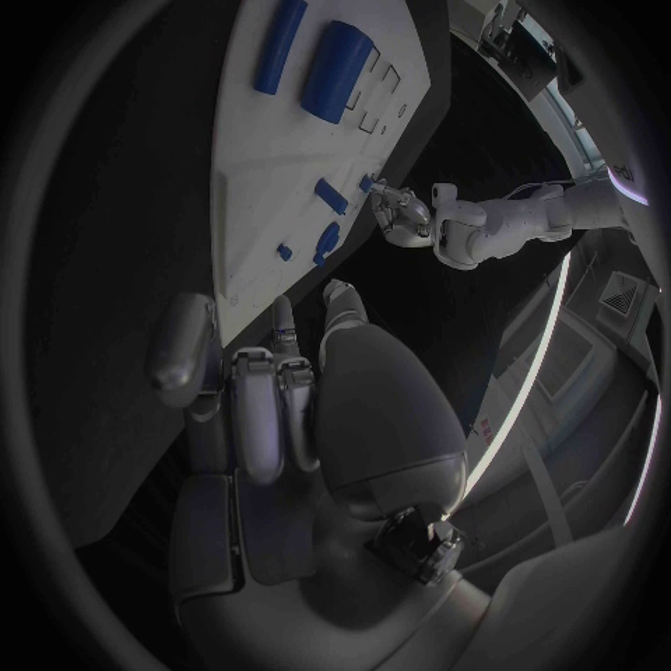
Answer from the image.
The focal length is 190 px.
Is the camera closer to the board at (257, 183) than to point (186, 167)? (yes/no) No
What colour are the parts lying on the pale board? The parts on the board are blue.
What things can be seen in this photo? Two robot hands, a robot arm, a pale board, several small parts, a strip of light
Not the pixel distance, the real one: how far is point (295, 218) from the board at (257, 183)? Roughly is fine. 81 mm
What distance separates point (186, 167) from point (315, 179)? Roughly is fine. 131 mm
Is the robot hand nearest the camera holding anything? No, the nearest hand appears to be empty.
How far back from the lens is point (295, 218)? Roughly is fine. 190 mm
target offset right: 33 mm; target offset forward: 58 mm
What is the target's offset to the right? 33 mm
